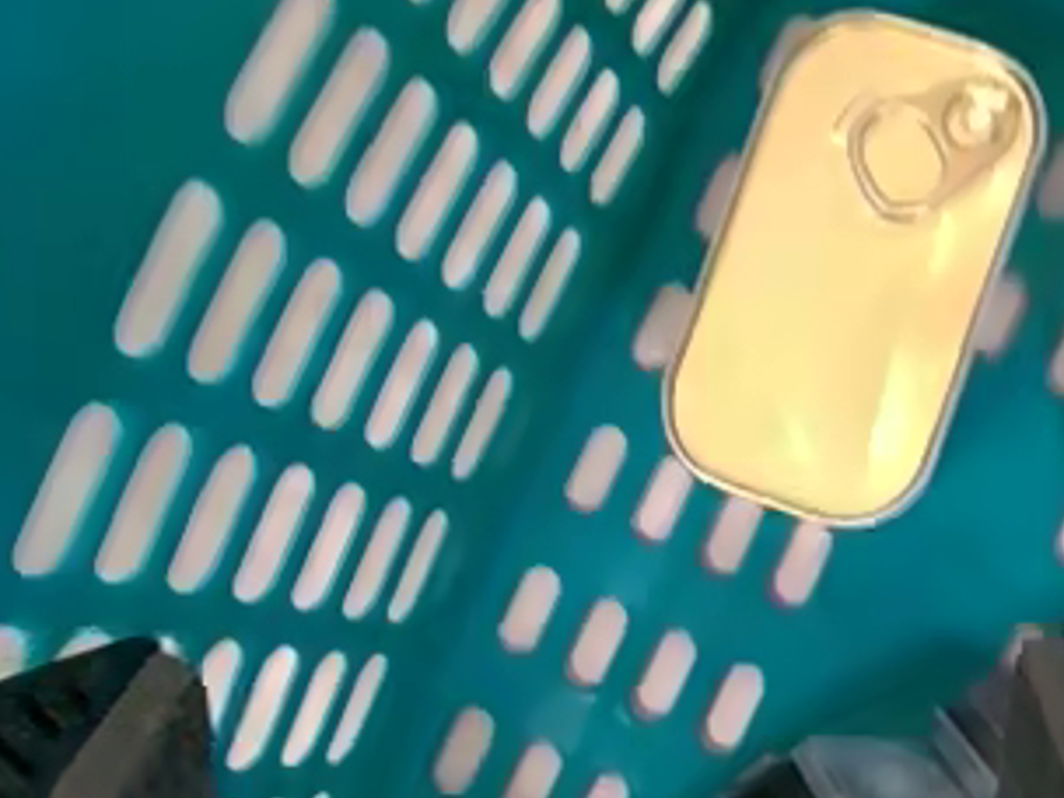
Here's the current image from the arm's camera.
Would a 8 cm gap between the fingers be too small for the flat gold tin located at (855, 271)?
A. No
B. Yes
A. No
left or right: which way should the flat gold tin located at (855, 271) move to be centred horizontally in the shot?
A. left
B. right
A. left
